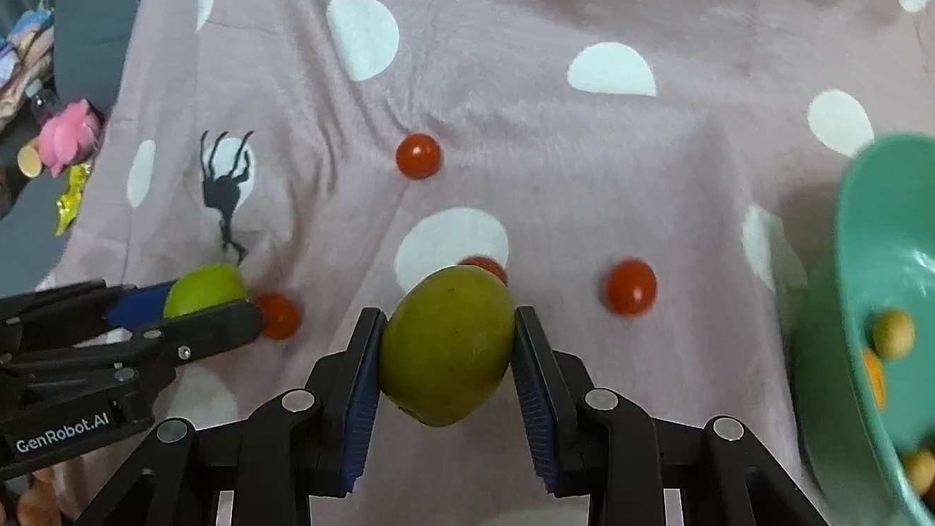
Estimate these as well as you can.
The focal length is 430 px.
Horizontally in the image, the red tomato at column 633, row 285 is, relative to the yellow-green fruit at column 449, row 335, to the right.
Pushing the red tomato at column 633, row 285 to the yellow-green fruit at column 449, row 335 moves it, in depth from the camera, closer
